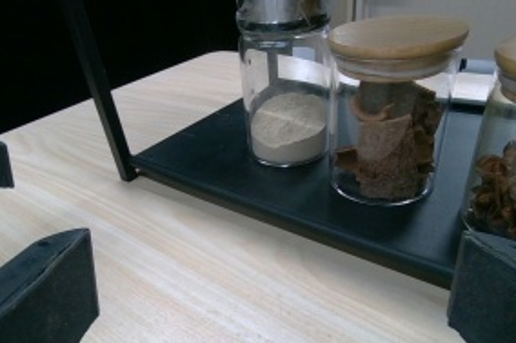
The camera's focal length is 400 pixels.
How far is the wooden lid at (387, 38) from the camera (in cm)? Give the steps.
True size ~ 6.2 cm
Endpoints: (329, 38), (466, 38)
Apparent size = 466 - 329 = 137 px
Depth = focal length * true size / apparent size = 400 * 6.2 / 137 = 18.1 cm
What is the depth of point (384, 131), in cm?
20.2
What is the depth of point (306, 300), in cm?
19.0
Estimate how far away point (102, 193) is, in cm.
29.5
